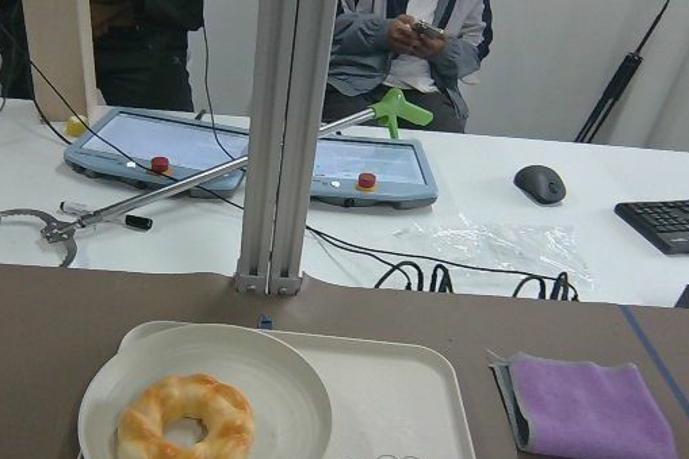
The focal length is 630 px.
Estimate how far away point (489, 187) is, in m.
1.049
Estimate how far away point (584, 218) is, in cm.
100.2
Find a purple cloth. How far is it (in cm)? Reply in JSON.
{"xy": [574, 409], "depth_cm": 55.8}
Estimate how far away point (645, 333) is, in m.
0.665
